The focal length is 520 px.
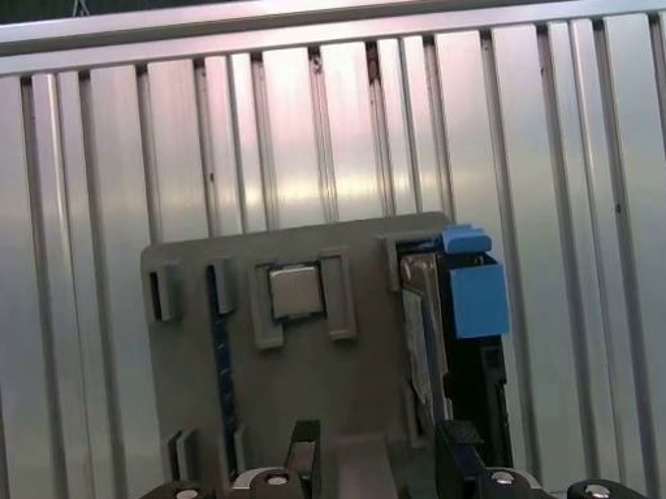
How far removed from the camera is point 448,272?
0.19 m

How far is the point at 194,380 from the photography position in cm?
34.2

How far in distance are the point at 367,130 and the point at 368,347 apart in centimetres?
14.6

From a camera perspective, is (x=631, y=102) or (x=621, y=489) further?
(x=631, y=102)

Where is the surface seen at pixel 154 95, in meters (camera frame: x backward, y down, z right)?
(-0.356, -0.106, -0.123)

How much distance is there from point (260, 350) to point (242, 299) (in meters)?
0.04

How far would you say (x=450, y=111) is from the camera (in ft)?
1.15

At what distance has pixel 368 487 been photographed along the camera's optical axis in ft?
0.84

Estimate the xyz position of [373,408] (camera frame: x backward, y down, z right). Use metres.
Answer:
(-0.340, 0.105, 0.027)

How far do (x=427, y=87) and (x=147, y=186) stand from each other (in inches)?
8.04

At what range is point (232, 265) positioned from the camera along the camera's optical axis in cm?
34.0

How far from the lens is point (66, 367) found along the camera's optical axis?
0.35m

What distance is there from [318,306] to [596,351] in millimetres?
193

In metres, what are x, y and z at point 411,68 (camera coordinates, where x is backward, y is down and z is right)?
(-0.353, -0.125, 0.054)

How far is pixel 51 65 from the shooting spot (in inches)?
14.04

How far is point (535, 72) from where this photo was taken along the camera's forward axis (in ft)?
1.15

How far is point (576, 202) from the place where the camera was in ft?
1.15

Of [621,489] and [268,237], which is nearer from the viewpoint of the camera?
[621,489]

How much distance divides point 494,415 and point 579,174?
223 millimetres

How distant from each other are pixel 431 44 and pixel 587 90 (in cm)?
11.3
